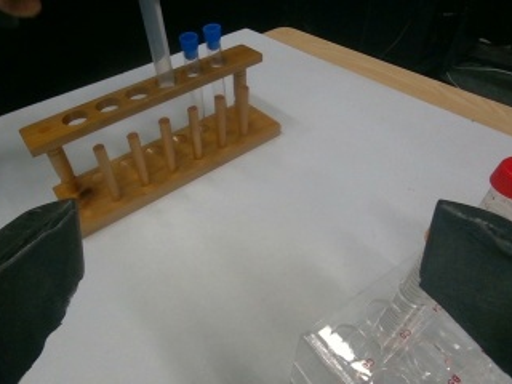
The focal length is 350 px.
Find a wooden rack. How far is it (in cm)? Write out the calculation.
Pixel: (130, 180)
Opposite edges: (60, 178), (246, 85)
Size in pixels = sqrt((246 - 60)^2 + (178 - 85)^2) = 208 px
Actual size: about 19.5 cm
Depth = focal length * actual size / size in pixels = 350 * 19.5 / 208 = 32.8 cm
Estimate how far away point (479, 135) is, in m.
0.37
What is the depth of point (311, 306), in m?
0.25
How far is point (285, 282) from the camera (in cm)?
26.5
